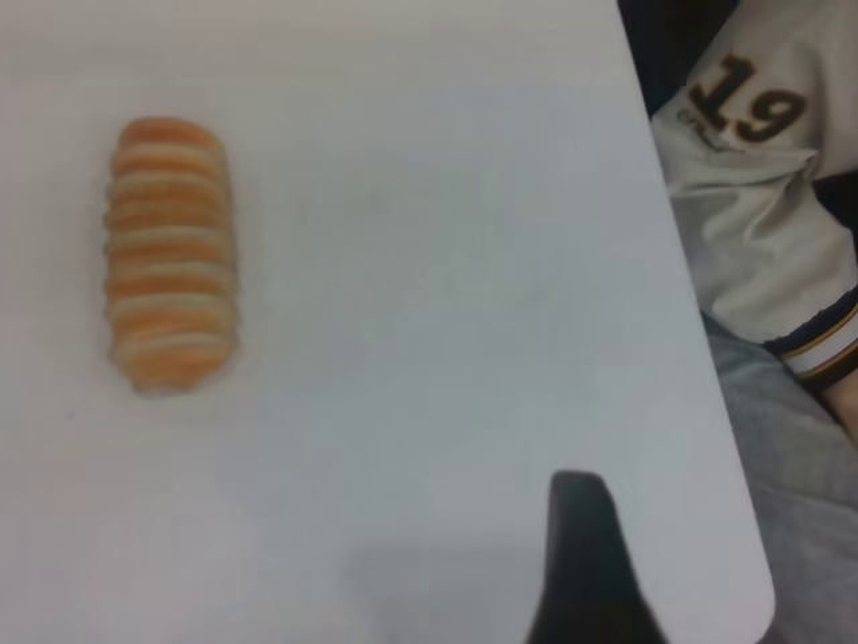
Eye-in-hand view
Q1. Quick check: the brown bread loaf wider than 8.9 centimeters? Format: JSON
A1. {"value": false}

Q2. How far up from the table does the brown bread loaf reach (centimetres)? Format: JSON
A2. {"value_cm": 4.3}

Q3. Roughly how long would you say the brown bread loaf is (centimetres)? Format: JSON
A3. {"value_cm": 14.4}

